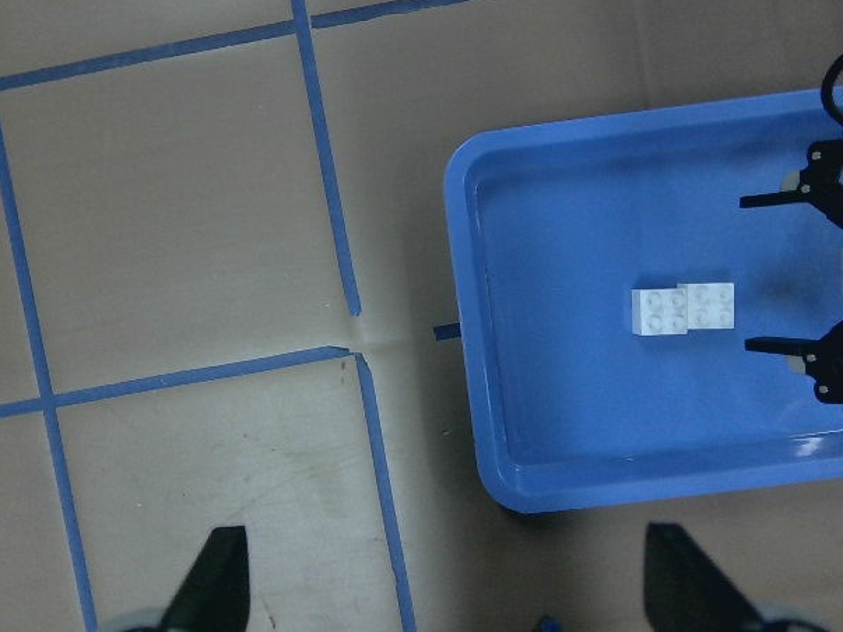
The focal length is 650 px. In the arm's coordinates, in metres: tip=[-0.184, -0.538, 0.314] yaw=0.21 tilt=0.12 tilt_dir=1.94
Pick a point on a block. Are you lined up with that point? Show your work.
Block: at (657, 309)
Where the gripper would land: (428, 378)
Offset right in the picture ≈ 0.160 m
Offset up in the picture ≈ 0.048 m
Picture right, in the arm's axes = (cos(yaw), sin(yaw)) = (cos(0.21), sin(0.21)) = (0.978, 0.208)
Picture up, in the arm's axes = (-sin(yaw), cos(yaw)) = (-0.208, 0.978)
Move = offset right × picture right + offset up × picture up = 0.160 × (0.978, 0.208) + 0.048 × (-0.208, 0.978) = (0.146, 0.080) m
Goal = tip + move = (-0.184, -0.538) + (0.146, 0.080) = (-0.038, -0.458) m
Length of the move = √(0.146² + 0.080²) = 0.166 m
Lined up (within 0.02 m)? 0.166 ≥ 0.02, so no
